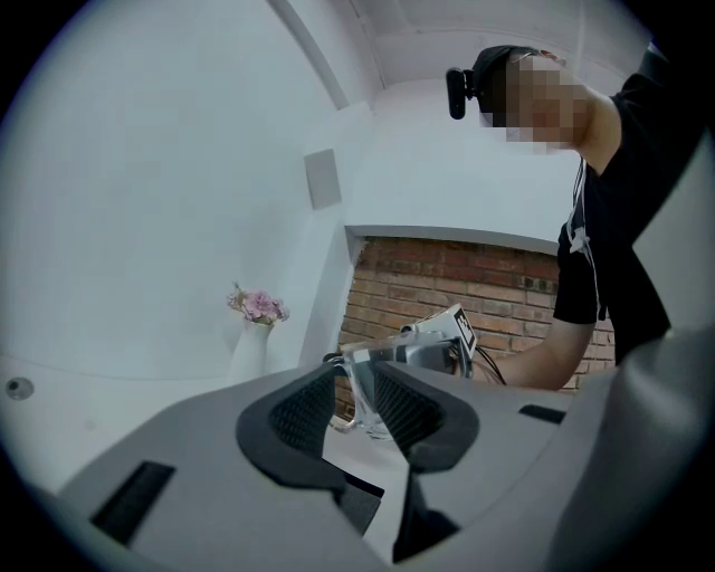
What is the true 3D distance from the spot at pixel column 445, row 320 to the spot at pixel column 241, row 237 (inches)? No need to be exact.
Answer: About 22 inches.
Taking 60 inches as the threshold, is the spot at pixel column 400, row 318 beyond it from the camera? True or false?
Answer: False
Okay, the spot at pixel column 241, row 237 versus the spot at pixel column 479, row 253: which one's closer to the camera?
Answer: The spot at pixel column 241, row 237 is in front.
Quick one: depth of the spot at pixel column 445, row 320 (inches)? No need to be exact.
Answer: The spot at pixel column 445, row 320 sits about 8 inches away.
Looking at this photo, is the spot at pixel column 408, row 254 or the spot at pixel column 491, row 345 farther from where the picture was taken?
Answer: The more distant is the spot at pixel column 408, row 254.
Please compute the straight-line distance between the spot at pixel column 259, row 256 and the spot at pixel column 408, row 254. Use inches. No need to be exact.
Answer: About 23 inches apart.
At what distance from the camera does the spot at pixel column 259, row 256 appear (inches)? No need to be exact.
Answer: 20 inches.
